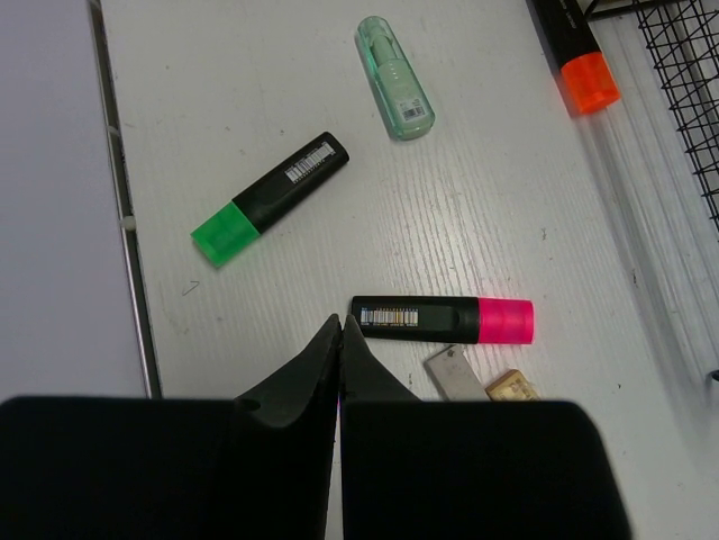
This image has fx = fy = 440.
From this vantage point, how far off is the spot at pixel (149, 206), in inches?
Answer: Roughly 10.8 in.
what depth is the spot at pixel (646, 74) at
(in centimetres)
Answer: Its depth is about 29.0 cm.
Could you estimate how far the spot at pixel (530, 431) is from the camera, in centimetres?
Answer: About 3.2 cm from the camera.
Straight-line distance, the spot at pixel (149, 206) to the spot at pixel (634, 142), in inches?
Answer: Best guess: 12.3 in.
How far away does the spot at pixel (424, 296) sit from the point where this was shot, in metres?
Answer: Roughly 0.258 m from the viewpoint.
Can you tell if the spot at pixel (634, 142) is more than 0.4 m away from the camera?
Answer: no
